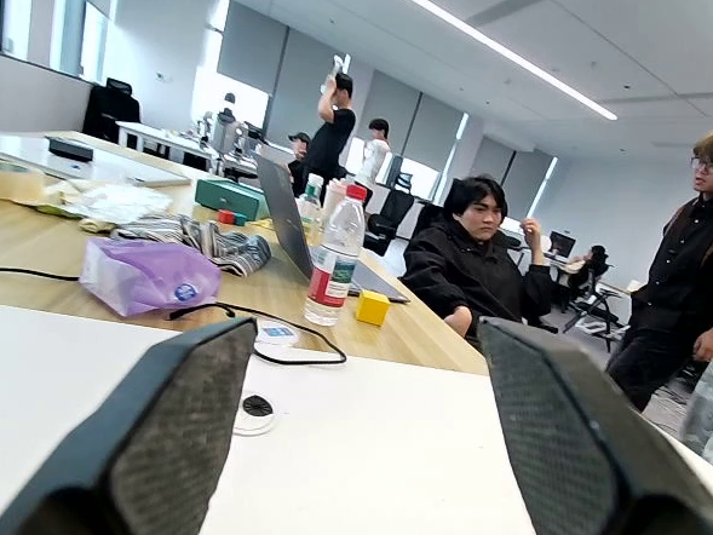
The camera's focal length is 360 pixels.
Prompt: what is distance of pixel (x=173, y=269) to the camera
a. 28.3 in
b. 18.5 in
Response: b.

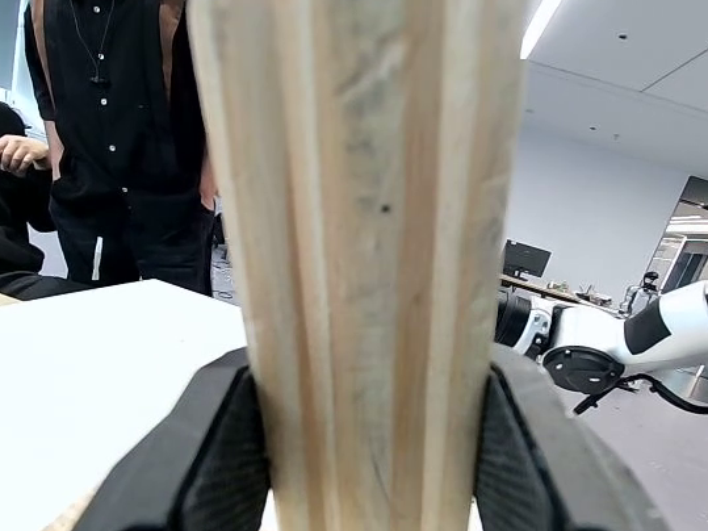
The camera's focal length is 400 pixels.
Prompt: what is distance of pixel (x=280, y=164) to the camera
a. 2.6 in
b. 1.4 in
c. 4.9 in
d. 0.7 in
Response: a.

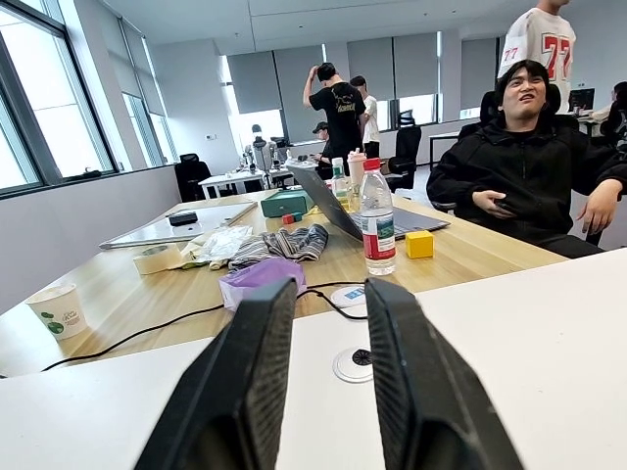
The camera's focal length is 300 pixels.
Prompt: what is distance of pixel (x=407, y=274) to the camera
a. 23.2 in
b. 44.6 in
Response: a.

